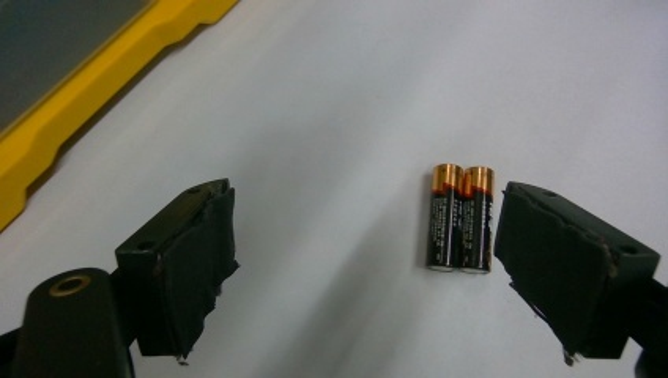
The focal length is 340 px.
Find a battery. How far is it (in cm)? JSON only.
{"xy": [443, 244], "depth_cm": 15.3}
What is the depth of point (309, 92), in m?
0.19
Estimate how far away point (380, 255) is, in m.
0.16
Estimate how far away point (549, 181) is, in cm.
17.4
